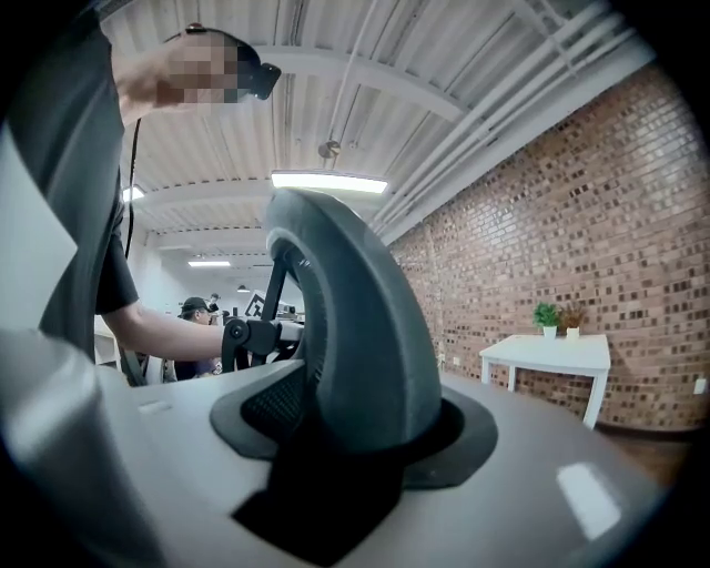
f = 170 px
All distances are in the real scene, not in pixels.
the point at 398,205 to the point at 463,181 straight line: 1.1 m
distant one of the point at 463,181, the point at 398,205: the point at 398,205
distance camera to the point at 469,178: 1.8 m
